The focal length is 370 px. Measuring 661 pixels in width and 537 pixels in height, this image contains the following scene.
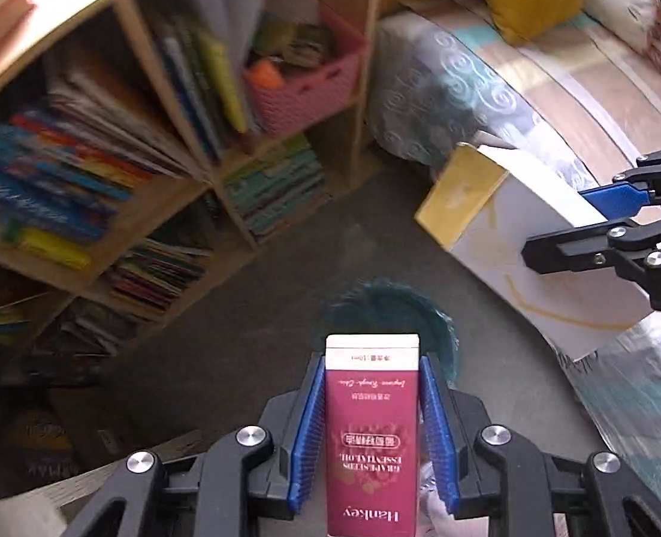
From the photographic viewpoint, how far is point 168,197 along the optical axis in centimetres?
53.9

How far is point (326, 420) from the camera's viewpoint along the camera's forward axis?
108 millimetres

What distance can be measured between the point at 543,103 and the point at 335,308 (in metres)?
0.493

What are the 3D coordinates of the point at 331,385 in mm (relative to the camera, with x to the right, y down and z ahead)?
(0, 36, 111)

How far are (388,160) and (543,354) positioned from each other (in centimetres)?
67.8

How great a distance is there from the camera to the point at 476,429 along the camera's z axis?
78 mm

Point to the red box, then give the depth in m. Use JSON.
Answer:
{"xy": [373, 440], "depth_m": 0.102}

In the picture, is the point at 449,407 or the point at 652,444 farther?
the point at 652,444

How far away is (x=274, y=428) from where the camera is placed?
0.280 ft

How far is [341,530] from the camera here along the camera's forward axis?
9.6 cm

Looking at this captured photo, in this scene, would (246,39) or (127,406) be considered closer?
(246,39)

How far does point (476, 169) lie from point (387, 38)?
0.578 m

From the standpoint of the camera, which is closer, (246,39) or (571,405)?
(246,39)

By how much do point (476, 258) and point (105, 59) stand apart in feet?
1.463

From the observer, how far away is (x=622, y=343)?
48.7cm

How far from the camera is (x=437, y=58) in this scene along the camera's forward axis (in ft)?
1.755

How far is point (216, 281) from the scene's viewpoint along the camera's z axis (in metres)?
0.886

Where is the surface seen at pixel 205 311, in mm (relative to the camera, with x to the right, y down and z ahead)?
(-313, 103, 878)
